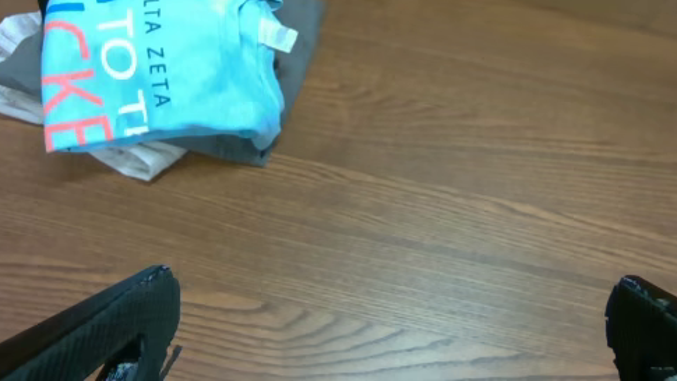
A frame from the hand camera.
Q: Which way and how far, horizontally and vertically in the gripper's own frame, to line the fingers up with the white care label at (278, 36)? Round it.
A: Left 13 cm, down 6 cm.
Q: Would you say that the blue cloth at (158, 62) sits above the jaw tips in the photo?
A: Yes.
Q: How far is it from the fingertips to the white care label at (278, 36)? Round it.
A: 45 cm.
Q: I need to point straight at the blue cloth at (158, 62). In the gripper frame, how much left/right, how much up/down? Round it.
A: Left 23 cm, down 6 cm.
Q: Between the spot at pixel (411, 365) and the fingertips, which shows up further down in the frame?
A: The spot at pixel (411, 365).
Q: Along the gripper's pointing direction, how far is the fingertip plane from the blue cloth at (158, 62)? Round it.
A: 34 cm.
